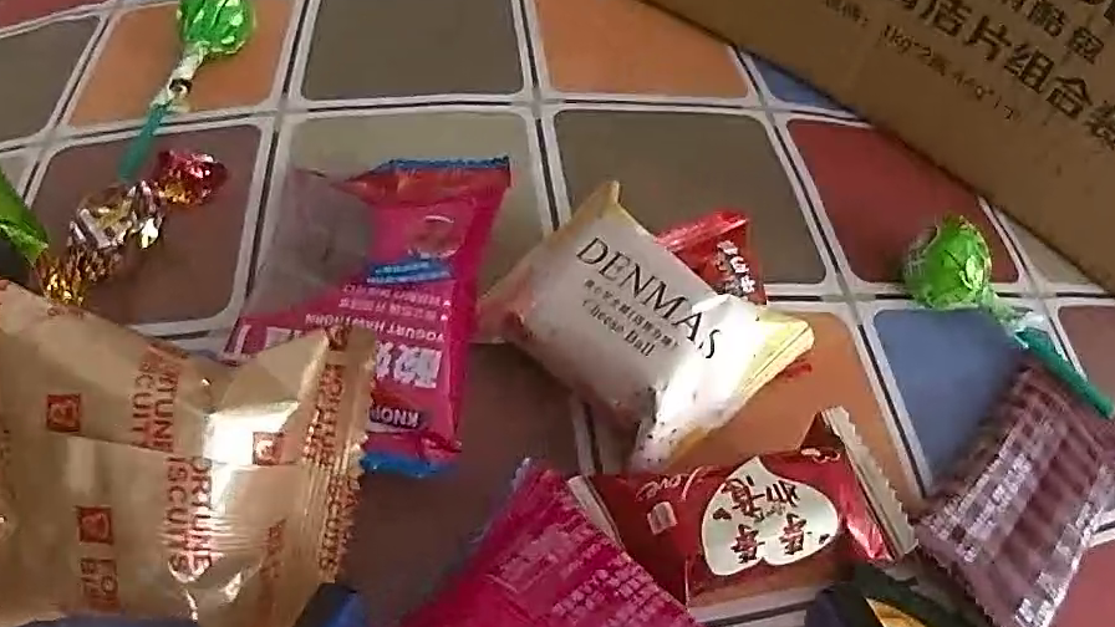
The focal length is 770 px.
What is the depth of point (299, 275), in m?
0.150
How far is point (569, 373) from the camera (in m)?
0.149
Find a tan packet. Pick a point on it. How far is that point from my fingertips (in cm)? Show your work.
Where the fingertips would meet: pixel (593, 597), depth ≈ 12.9 cm
Tan packet: pixel (607, 311), depth ≈ 14.5 cm
Ahead = object depth - fingertip depth = 14.5 - 12.9 = 1.6 cm
Right of the fingertips ≈ 0.3 cm
Down from the fingertips ≈ -5.0 cm
Straight-line distance = √(ahead² + right² + down²) = √(1.6² + 0.3² + (-5.0)²) = 5.3 cm
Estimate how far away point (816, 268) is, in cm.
19.7
